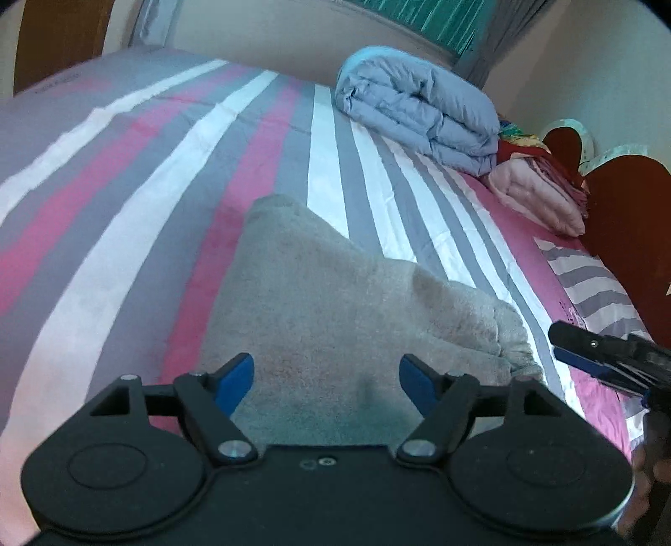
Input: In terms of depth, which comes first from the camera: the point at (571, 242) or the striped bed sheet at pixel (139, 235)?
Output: the striped bed sheet at pixel (139, 235)
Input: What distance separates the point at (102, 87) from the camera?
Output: approximately 0.446 metres
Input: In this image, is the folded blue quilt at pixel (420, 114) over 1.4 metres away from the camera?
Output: no
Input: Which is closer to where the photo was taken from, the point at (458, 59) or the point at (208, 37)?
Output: the point at (208, 37)
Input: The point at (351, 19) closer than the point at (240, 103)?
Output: no
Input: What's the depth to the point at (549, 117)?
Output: approximately 1.315 metres
